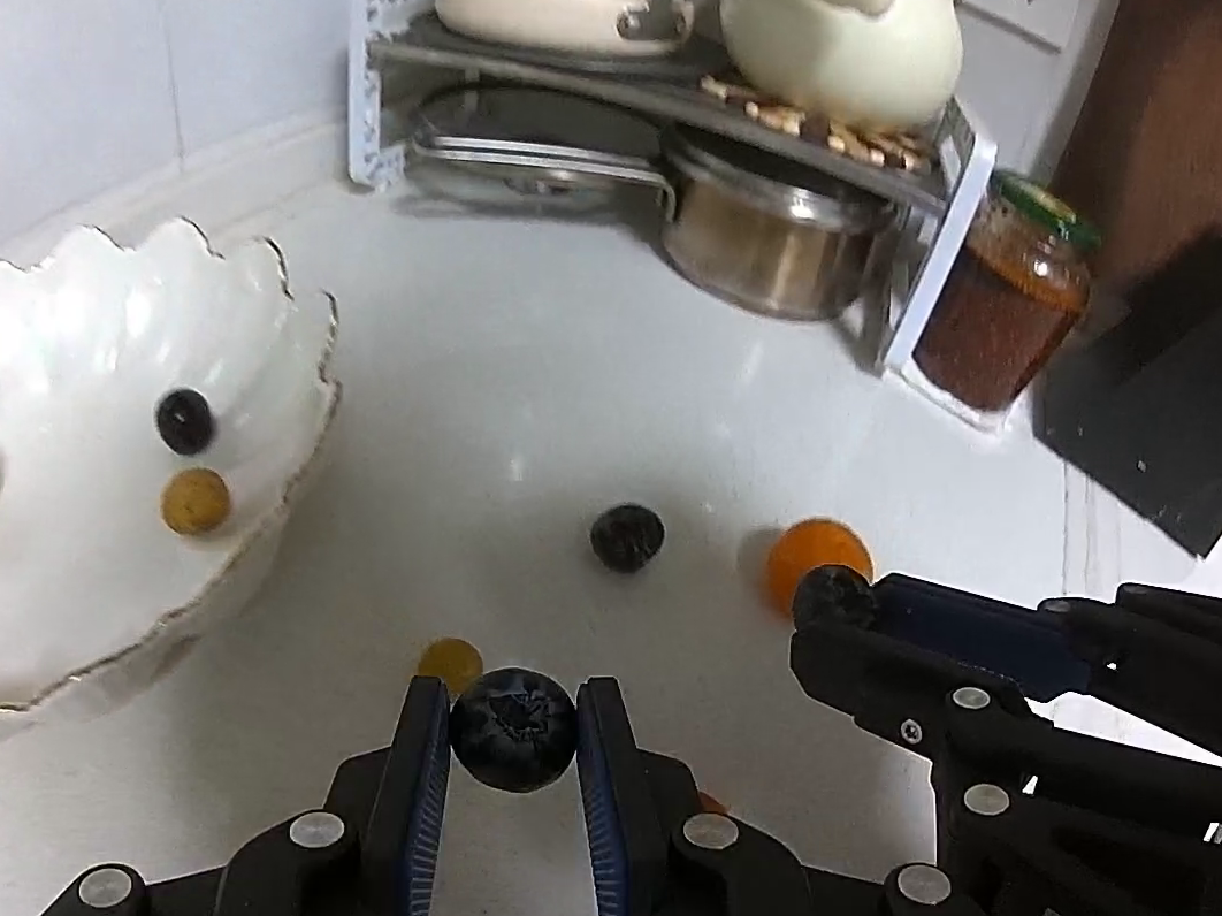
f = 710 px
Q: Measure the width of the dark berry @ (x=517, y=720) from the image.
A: roughly 0.8 inches
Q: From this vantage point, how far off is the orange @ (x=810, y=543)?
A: roughly 10.3 inches
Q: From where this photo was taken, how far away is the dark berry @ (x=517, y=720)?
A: roughly 4.6 inches
